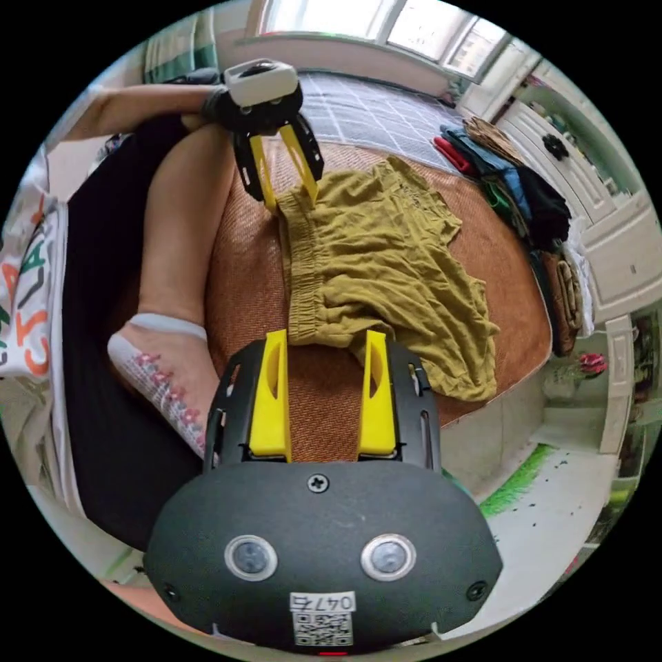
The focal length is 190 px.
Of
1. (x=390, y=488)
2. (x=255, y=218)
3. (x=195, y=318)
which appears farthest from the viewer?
(x=255, y=218)

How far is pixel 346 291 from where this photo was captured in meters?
0.272

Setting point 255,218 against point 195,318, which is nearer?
point 195,318

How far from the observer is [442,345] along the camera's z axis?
0.301 meters

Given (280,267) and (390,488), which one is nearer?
(390,488)

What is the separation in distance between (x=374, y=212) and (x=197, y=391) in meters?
0.404

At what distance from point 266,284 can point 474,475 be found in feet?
5.188

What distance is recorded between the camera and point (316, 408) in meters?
0.249

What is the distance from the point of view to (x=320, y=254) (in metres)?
0.278

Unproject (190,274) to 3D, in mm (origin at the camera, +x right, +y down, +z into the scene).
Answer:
(-193, -82, 213)

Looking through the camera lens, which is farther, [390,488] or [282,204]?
[282,204]

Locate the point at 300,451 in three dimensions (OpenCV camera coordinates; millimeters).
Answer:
(-45, 158, 234)

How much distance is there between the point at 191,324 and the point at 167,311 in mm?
36

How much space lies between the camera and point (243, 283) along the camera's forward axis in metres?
0.255

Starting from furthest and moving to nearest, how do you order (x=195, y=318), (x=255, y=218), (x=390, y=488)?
(x=255, y=218)
(x=195, y=318)
(x=390, y=488)

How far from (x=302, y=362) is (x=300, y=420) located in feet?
0.255

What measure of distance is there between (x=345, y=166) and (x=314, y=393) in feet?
1.630

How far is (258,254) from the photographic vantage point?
10.56 inches

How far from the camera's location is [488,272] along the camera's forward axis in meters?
0.394

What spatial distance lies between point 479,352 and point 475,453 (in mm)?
1133

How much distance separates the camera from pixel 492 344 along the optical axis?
1.082 ft

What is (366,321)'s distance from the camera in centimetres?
27.0

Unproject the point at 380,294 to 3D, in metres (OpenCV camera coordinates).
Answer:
(0.072, -0.061, 0.285)
